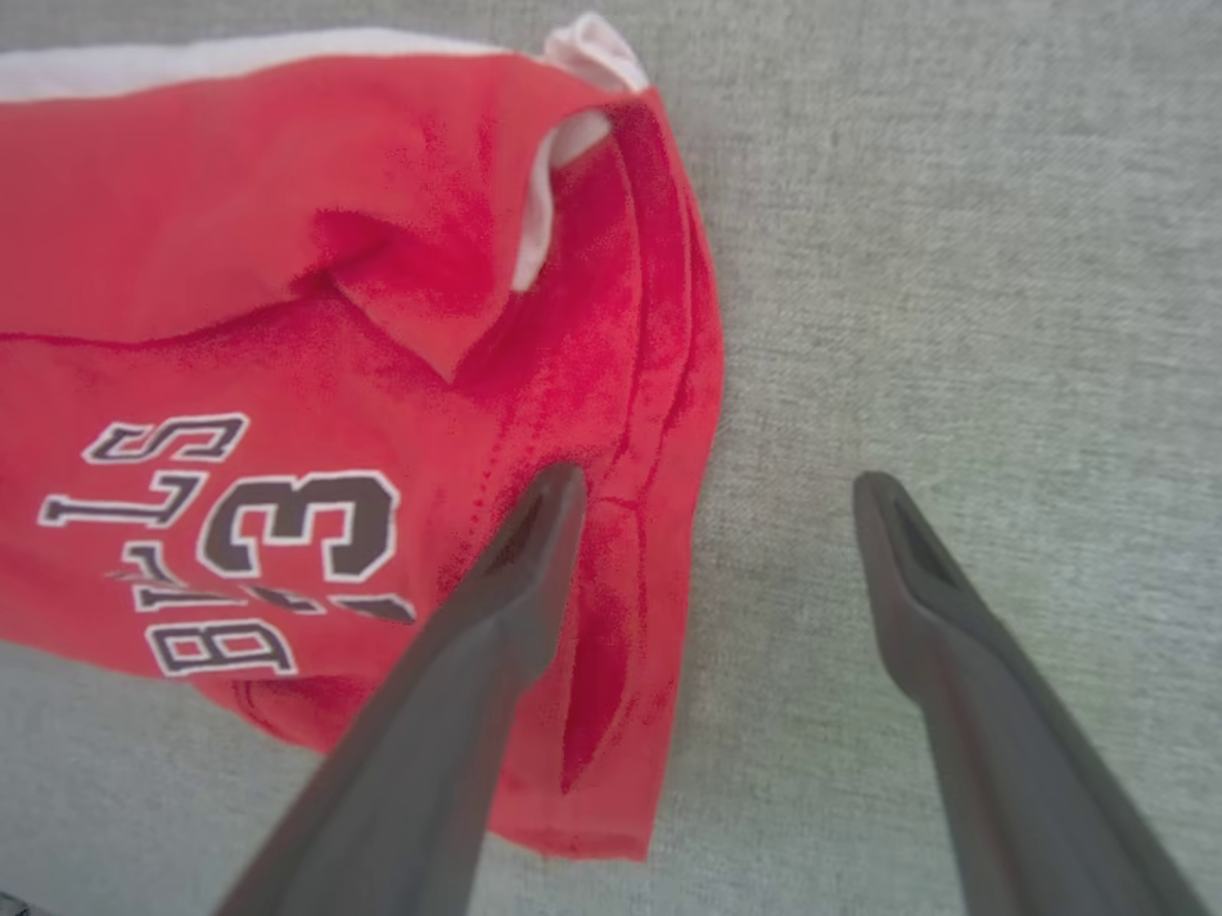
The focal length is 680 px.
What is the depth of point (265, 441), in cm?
11.4
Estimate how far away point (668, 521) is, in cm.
11.2
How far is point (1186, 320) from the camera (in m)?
0.10
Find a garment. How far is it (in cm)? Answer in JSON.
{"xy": [257, 284], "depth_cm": 11.0}
